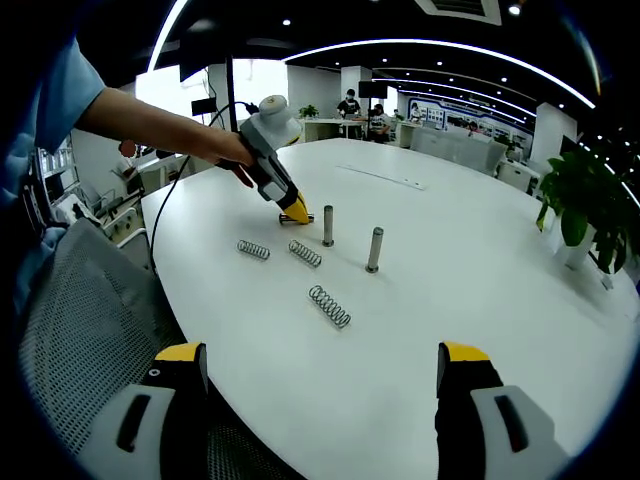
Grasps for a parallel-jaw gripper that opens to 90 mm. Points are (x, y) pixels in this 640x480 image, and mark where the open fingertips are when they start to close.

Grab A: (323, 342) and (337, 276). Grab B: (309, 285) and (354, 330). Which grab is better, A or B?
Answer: B

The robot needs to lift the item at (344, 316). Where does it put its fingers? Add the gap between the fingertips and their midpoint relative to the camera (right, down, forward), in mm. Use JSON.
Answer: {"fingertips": [[303, 287], [358, 329]], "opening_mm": 79, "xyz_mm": [5, 61, 211]}

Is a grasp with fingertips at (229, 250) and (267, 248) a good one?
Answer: No

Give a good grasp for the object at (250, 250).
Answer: [[237, 261], [263, 240]]

